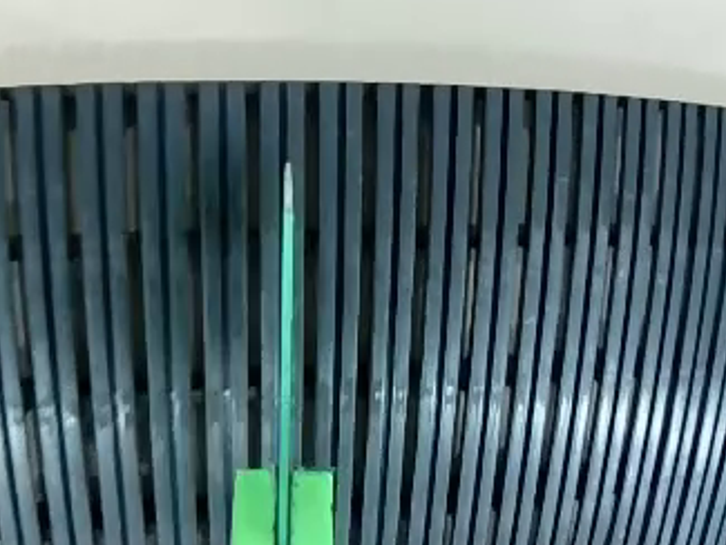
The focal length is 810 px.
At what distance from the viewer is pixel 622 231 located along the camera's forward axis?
0.790ft

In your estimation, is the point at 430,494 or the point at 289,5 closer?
the point at 289,5

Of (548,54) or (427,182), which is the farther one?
(548,54)

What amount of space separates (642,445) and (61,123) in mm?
211

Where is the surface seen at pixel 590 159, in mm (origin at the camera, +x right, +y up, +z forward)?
(69, 34, 233)

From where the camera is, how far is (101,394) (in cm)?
21.1

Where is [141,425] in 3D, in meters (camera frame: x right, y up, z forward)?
(-0.063, -0.044, 0.218)

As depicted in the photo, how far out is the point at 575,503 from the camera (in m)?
0.260

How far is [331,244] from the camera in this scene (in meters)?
0.217

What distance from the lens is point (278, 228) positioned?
0.700 feet

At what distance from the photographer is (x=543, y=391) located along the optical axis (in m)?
0.248

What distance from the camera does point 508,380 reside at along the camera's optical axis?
24.7 cm

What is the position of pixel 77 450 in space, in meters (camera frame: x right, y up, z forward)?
(-0.080, -0.050, 0.211)

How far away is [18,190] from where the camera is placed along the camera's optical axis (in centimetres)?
19.2

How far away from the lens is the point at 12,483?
212mm

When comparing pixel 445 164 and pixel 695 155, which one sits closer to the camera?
pixel 445 164

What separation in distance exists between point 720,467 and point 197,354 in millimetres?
200

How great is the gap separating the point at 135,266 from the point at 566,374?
136mm

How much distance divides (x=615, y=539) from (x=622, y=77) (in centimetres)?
16.1

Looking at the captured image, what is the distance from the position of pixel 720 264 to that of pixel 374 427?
0.131m

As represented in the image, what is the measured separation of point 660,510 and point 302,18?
209mm
